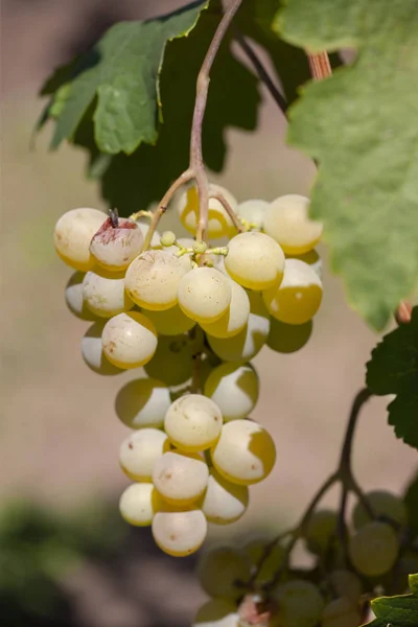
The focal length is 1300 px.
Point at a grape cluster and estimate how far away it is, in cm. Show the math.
Pixel: (192, 348)
Edge pixels: (180, 555), (211, 185)
Size in pixels = √((211 - 180)² + (555 - 185)²) = 371 px
True size ≈ 9.1 cm
Depth = focal length · true size / size in pixels = 1300 · 9.1 / 371 = 31.9 cm
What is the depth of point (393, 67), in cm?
25.9
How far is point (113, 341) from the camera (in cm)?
30.5
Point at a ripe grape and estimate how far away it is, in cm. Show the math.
Pixel: (295, 294)
Edge pixels: (282, 321), (307, 264)
Size in pixels = √((307 - 282)² + (321 - 264)²) = 62 px
True size ≈ 1.5 cm
Depth = focal length · true size / size in pixels = 1300 · 1.5 / 62 = 31.5 cm
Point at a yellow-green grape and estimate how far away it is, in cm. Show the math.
Pixel: (244, 453)
Edge pixels: (234, 420), (253, 483)
Size in pixels = √((253 - 234)² + (483 - 420)²) = 66 px
True size ≈ 1.6 cm
Depth = focal length · true size / size in pixels = 1300 · 1.6 / 66 = 31.5 cm
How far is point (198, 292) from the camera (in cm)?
29.0
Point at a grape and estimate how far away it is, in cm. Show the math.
Pixel: (246, 335)
Edge pixels: (225, 361), (265, 308)
Size in pixels = √((265 - 225)² + (361 - 308)²) = 66 px
True size ≈ 1.6 cm
Depth = focal length · true size / size in pixels = 1300 · 1.6 / 66 = 31.5 cm
